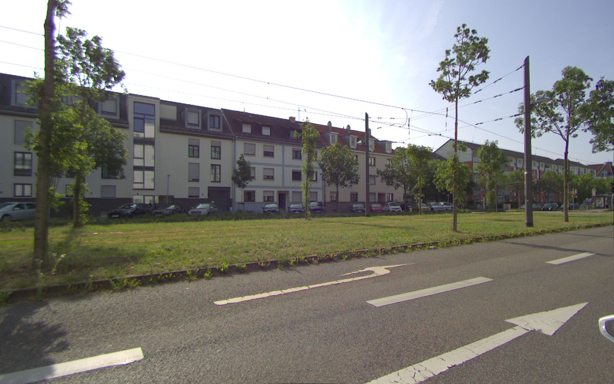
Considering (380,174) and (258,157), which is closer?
(258,157)

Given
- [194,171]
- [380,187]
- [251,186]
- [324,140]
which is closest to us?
[194,171]

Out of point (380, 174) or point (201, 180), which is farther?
point (380, 174)

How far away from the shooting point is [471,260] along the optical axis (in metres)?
7.58

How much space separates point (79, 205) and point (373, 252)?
46.6ft

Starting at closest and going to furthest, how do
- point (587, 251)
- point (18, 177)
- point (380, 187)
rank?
point (587, 251) → point (18, 177) → point (380, 187)

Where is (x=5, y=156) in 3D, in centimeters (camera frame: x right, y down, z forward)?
(-2755, -324, 2852)

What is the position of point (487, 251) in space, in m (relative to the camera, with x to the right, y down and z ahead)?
(4.99, 1.54, 8.81)

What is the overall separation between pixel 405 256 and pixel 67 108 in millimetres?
7677

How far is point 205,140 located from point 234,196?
7683mm

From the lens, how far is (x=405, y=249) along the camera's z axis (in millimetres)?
8809

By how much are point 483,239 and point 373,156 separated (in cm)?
4537

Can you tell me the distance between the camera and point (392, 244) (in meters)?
8.99

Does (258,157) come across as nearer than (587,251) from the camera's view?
No

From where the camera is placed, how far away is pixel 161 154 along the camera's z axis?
35.9m

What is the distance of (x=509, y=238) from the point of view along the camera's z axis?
11.6 m

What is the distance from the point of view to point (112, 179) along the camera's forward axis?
33.2 meters

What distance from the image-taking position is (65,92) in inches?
228

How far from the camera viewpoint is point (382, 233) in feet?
34.9

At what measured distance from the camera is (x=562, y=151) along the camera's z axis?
2046 centimetres

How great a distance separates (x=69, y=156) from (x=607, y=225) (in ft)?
83.0

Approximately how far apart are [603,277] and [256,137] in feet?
130

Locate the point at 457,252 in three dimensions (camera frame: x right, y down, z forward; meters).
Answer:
(4.00, 1.51, 8.53)
